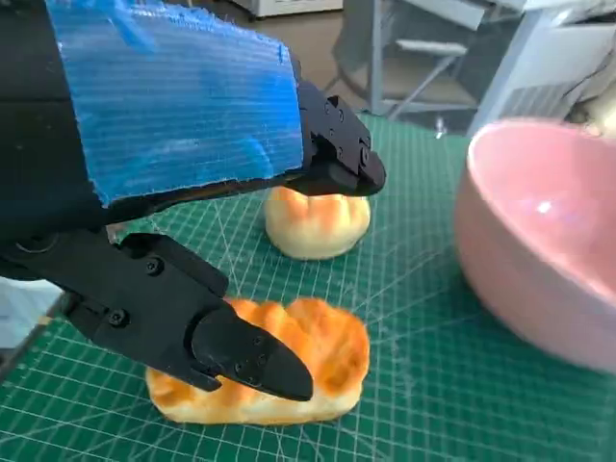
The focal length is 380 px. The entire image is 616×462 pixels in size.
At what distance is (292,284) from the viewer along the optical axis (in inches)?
10.05

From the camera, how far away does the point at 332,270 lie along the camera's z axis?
269 millimetres

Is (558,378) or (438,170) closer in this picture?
(558,378)

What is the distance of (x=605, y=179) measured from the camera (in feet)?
0.990

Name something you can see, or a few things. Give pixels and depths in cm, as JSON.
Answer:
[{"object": "round bun", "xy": [317, 219], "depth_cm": 25.0}, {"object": "long toasted bread", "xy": [335, 358], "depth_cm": 17.6}]

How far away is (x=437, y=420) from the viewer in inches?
8.07

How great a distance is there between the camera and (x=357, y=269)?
0.274 metres

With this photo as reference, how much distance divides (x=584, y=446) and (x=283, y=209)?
0.725ft

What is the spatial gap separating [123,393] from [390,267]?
0.617ft

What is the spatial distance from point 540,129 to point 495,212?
0.154 m

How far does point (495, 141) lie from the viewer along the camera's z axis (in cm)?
27.7

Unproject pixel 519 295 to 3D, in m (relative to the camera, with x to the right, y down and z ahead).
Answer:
(0.113, 0.033, 0.199)

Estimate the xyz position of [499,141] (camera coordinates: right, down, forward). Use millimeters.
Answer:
(144, -68, 281)

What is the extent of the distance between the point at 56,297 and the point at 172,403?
0.395 ft

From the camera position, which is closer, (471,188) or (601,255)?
(471,188)

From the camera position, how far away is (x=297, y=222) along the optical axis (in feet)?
0.822

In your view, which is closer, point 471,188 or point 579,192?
point 471,188

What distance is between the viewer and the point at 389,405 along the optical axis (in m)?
0.207
